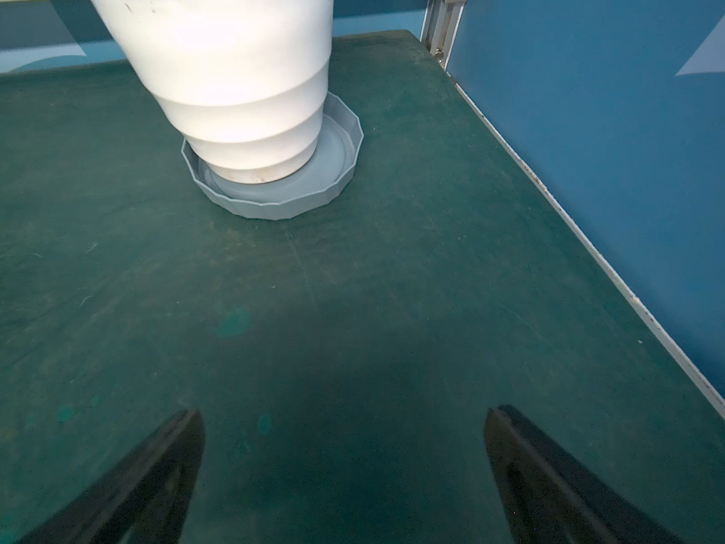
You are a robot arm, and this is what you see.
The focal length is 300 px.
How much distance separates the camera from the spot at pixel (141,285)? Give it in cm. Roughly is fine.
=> It's 18 cm away.
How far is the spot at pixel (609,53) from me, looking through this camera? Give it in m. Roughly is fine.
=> The spot at pixel (609,53) sits about 0.26 m away.
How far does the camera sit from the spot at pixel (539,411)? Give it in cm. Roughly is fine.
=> The depth is 17 cm.
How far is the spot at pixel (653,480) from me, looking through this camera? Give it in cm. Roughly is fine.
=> It's roughly 16 cm from the lens.
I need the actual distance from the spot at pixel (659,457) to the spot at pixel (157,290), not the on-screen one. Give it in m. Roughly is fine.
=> About 0.29 m, straight-line.
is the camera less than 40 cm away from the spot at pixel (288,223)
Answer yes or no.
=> yes
